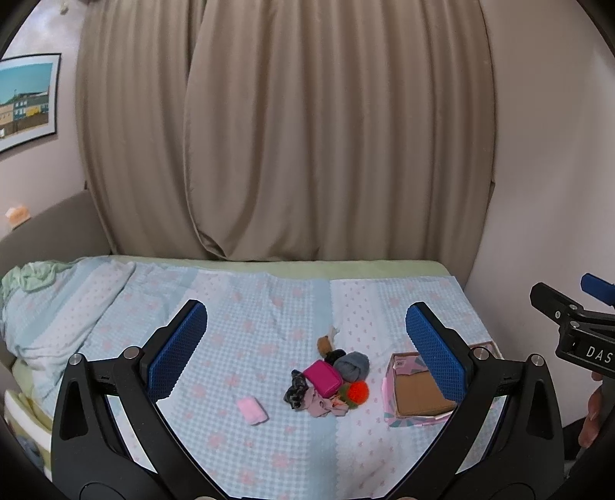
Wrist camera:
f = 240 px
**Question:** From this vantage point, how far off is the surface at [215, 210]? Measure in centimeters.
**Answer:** ~89.6 cm

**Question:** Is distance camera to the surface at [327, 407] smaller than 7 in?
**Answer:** no

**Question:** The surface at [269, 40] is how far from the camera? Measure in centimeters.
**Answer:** ~63.1 cm

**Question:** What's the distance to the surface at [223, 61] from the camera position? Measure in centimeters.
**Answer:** ~66.2 cm

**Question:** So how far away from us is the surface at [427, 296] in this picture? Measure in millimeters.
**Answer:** ~788 mm

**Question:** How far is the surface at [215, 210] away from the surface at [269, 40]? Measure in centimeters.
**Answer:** ~70.8 cm

